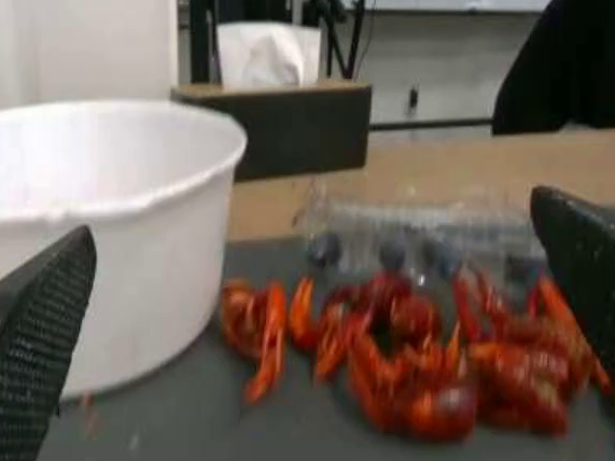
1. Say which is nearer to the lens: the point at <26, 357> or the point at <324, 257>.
That's the point at <26, 357>.
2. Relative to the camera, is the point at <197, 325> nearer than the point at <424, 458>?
nope
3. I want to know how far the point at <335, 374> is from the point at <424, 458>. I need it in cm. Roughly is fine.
My estimate is 7 cm.
